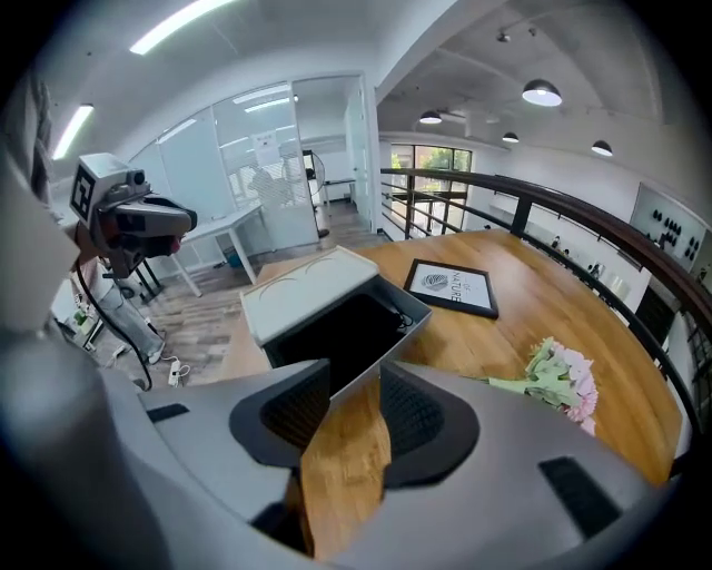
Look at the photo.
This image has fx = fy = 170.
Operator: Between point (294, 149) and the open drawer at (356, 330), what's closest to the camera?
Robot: the open drawer at (356, 330)
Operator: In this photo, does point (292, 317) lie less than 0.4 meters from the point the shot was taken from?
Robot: yep
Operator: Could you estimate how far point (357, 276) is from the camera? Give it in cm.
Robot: 31.0 centimeters
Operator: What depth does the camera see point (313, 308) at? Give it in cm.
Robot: 25.8 centimeters
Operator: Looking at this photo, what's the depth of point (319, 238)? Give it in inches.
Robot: 107.9 inches
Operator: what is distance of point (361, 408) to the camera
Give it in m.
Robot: 0.195 meters
